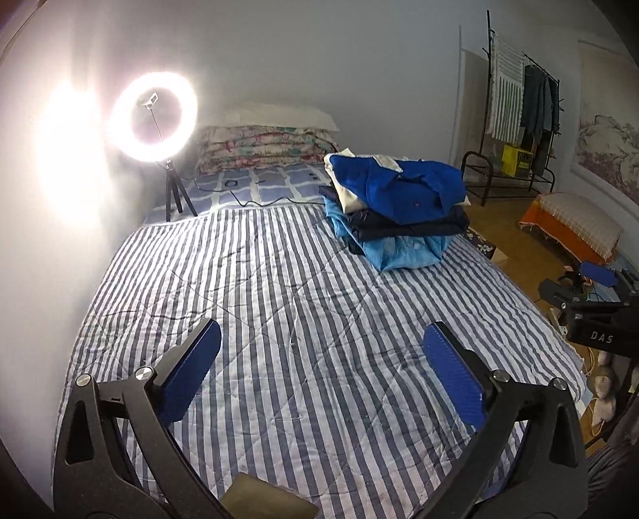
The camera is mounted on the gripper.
(1) How far off is the surface at (214, 249) from whoever took this picture?
1. 56.6 centimeters
2. 95.4 centimeters
Solution: 1.
(2) Please report the distance between the lens and the surface at (321, 395).
1. 29.8 centimeters
2. 15.7 centimeters
Solution: 1.
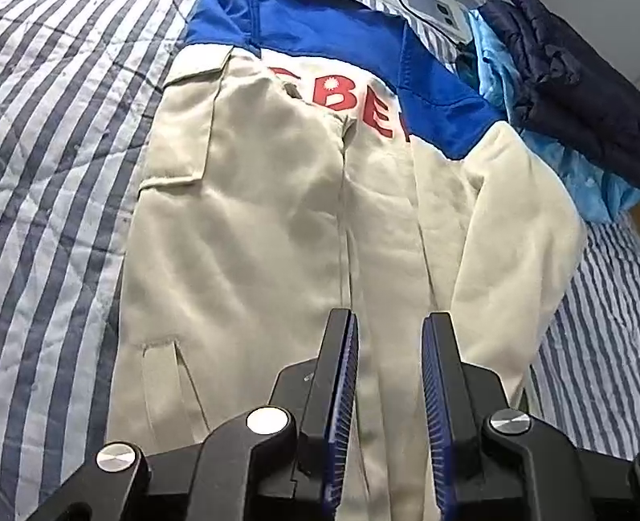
(3) How far off is the surface at (614, 215) from whoever took this picture?
1. 7.1 centimeters
2. 14.2 centimeters
3. 56.6 centimeters
4. 28.4 centimeters
Solution: 3.
(4) Please report the distance between the lens and the surface at (326, 222).
1. 34.0 centimeters
2. 67.1 centimeters
Solution: 1.
